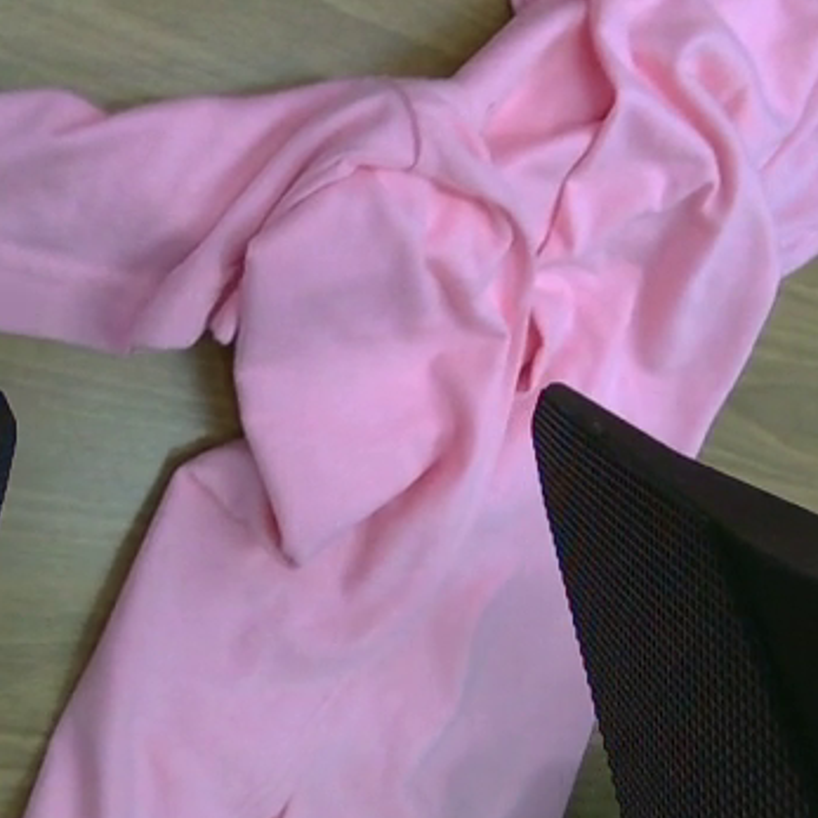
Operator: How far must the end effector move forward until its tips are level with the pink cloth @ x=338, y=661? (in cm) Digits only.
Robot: 2.2
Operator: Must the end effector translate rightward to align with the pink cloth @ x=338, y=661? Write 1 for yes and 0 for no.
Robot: 1
